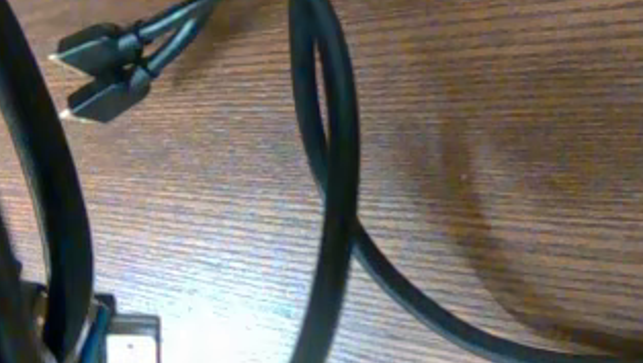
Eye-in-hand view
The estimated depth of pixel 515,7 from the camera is 14.9 centimeters.
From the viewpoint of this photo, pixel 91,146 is 24.8 centimeters away.
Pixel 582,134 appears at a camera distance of 14.3 centimeters.
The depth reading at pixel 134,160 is 23.3 centimeters.
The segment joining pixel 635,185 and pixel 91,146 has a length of 18.7 centimeters.
